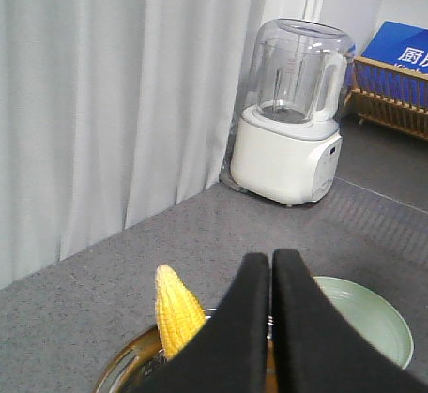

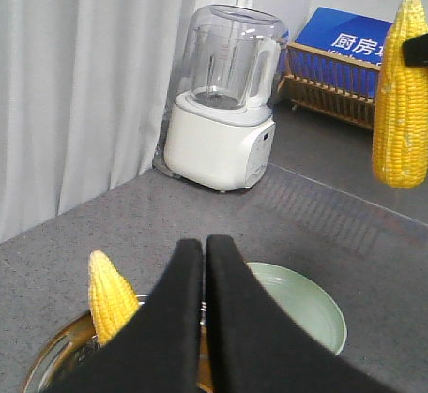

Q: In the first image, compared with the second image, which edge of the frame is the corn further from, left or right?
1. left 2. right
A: 1
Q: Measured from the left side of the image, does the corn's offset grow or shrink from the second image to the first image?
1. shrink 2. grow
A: 2
